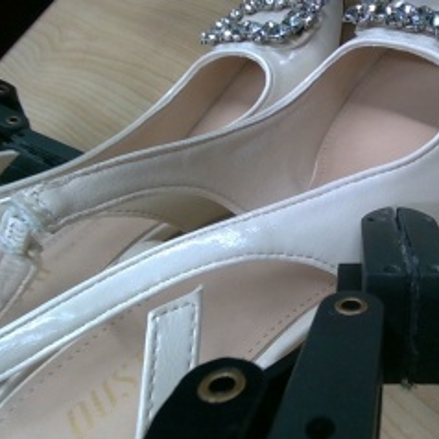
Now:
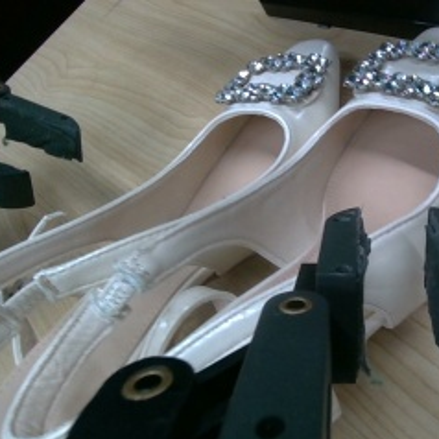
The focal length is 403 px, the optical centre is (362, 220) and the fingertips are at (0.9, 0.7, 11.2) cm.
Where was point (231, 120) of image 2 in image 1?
[214, 64]
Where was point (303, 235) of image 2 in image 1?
[286, 193]
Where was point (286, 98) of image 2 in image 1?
[271, 37]
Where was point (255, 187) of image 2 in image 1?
[223, 130]
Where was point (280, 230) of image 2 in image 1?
[256, 185]
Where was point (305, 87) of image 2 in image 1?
[293, 26]
